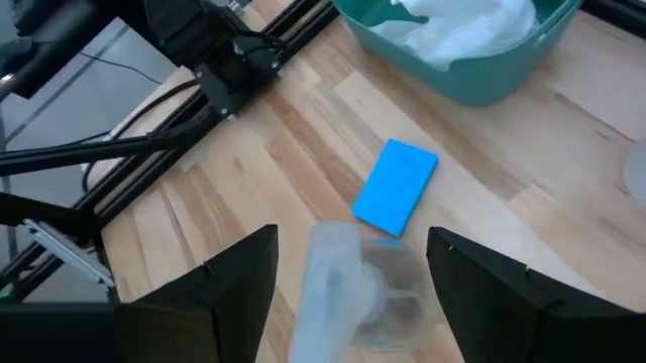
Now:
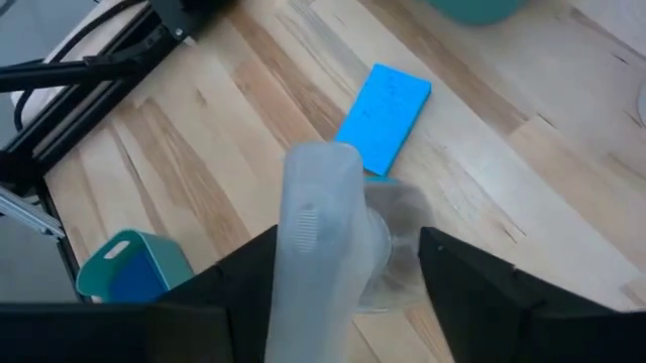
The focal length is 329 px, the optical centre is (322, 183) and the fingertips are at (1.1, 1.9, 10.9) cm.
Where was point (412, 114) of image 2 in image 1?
[421, 182]
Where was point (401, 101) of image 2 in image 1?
[411, 170]
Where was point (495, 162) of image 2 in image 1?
[497, 224]
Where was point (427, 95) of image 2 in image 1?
[434, 166]
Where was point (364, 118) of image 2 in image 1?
[380, 185]
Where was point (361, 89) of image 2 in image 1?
[377, 159]
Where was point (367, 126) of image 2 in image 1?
[383, 192]
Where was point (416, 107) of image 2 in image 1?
[425, 176]
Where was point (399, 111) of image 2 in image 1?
[409, 179]
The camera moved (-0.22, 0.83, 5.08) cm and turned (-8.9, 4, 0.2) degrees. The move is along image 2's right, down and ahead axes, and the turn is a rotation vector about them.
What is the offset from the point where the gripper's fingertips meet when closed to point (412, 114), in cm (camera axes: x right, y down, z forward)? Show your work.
In image 1: (421, 182)
Lens distortion: small
Without the rotation = (421, 182) rotated by (8.9, -4, -0.2) degrees = (397, 131)
Disparity in y = 131 - 114 = 17 px
Pixels from centre = 131 - 183 = -52 px
Depth = (focal length * move down - pixels from centre * move ahead) / disparity = (329 * 0.83 - (-52) * 5.08) / 17 = (273.07 - (-264.16)) / 17 = 537.23 / 17 = 31.6 cm
Right of the camera = (x - centre x) * depth / focal length = (412 - 322) * 31.6 / 329 = 8.6 cm
Down from the camera = (y - centre y) * depth / focal length = (114 - 183) * 31.6 / 329 = -6.6 cm
Offset = (right, down, depth) - fingertips = (8.6, -6.6, 31.6) - (1.1, 1.9, 10.9) = (7.5, -8.5, 20.7) cm
Between the fingers? no
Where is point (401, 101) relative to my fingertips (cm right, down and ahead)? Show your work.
In image 1: (411, 170)
Lens distortion: small, but there's too little parallax to triangulate reliably
Depth by eye ~ 32.6 cm
Right of the camera = (x - centre x) * depth / focal length = (401 - 322) * 32.6 / 329 = 7.8 cm
Down from the camera = (y - centre y) * depth / focal length = (101 - 183) * 32.6 / 329 = -8.1 cm
Offset = (right, down, depth) - fingertips = (7.8, -8.1, 32.6) - (1.1, 1.9, 10.9) = (6.7, -10.0, 21.7) cm
Between the fingers? no
